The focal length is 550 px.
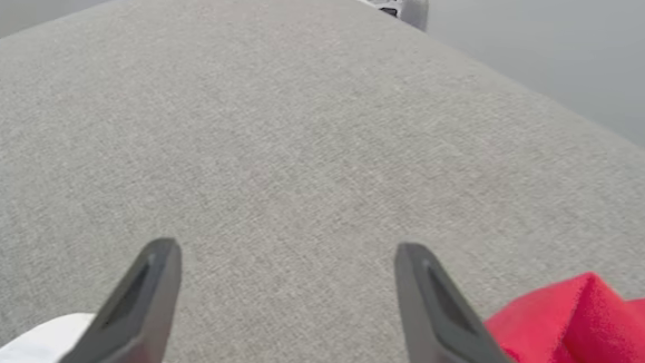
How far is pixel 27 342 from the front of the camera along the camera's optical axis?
0.190 metres

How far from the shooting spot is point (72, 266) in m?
0.243

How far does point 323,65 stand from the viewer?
1.202 ft

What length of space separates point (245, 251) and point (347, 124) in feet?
0.347

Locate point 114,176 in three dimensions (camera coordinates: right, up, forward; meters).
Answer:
(-0.113, 0.003, 0.287)

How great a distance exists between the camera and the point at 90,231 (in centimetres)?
25.9

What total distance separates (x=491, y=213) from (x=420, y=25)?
0.532 metres

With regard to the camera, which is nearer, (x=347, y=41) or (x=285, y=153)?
(x=285, y=153)

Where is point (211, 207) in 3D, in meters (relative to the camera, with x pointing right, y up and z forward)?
(-0.055, -0.013, 0.267)

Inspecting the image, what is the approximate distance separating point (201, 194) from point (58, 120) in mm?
126

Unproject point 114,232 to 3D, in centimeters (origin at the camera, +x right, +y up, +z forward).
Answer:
(-10.2, -2.5, 25.7)

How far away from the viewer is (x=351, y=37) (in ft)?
1.317

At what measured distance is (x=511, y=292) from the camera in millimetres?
226

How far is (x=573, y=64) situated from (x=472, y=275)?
1.379 ft

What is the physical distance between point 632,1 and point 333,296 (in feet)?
1.406

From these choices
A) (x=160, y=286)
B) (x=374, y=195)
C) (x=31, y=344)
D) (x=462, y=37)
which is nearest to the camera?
(x=160, y=286)

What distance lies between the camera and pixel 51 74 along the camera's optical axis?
37.7 centimetres

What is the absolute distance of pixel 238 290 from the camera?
9.03 inches

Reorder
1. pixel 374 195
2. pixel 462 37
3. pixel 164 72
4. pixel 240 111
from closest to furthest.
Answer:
1. pixel 374 195
2. pixel 240 111
3. pixel 164 72
4. pixel 462 37

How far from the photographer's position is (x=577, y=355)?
0.158 metres

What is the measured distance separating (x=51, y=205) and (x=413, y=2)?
0.585 m

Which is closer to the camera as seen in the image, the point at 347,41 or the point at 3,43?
the point at 347,41

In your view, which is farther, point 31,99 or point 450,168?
point 31,99
